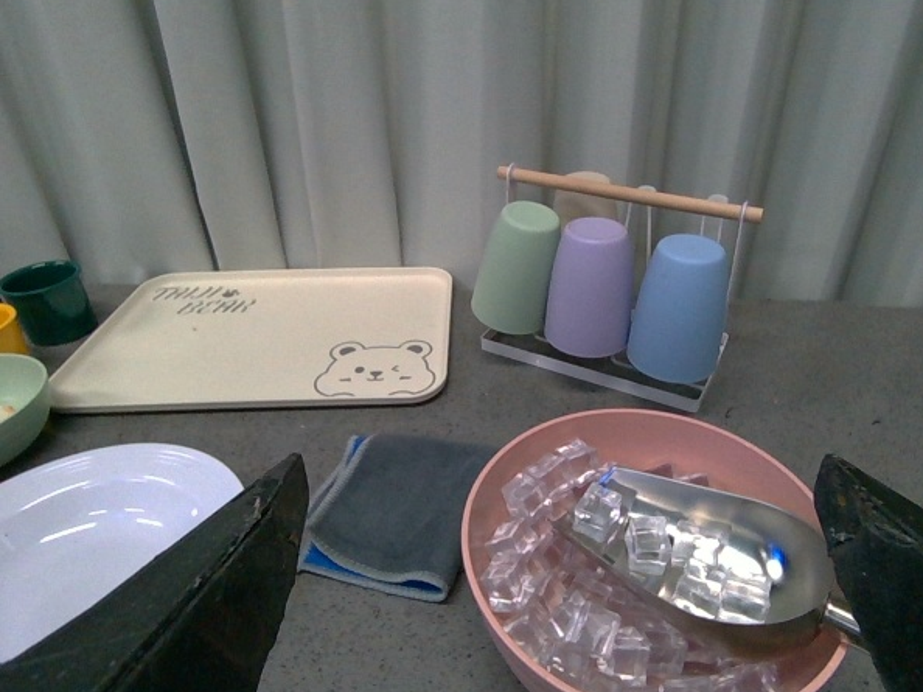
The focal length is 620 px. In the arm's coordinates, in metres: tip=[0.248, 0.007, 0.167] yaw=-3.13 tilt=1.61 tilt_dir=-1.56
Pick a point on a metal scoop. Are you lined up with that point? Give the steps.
Metal scoop: pixel (701, 551)
Spot straight below the gripper: below the picture
Offset right in the picture ≈ 0.095 m
Offset up in the picture ≈ 0.160 m
Picture right, in the arm's axes = (cos(yaw), sin(yaw)) = (cos(-3.13), sin(-3.13)) = (-1.000, -0.012)
Picture up, in the arm's axes = (-sin(yaw), cos(yaw)) = (0.012, -1.000)
Move = offset right × picture right + offset up × picture up = 0.095 × (-1.000, -0.012) + 0.160 × (0.012, -1.000) = (-0.093, -0.161) m
Goal = tip + move = (0.248, 0.007) + (-0.093, -0.161) = (0.155, -0.154) m
Length of the move = √((-0.093)² + (-0.161)²) = 0.186 m
Lined up (within 0.02 m)? 0.186 ≥ 0.02, so no
